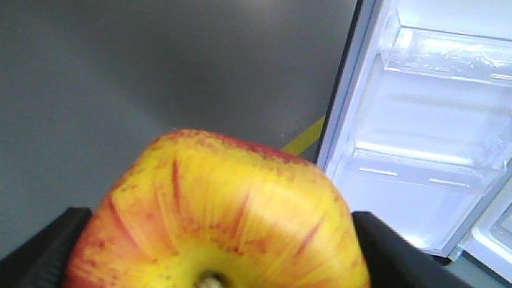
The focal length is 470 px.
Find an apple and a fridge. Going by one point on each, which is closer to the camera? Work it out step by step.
Apple: at (217, 259), depth ≈ 9.7 cm
Fridge: at (423, 146), depth ≈ 93.6 cm
Comparison: 9.7 < 93.6
Answer: apple
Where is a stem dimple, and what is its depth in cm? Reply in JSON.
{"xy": [211, 285], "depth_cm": 9.8}
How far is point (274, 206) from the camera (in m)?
0.097
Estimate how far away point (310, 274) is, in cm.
9.5
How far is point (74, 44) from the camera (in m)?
1.872
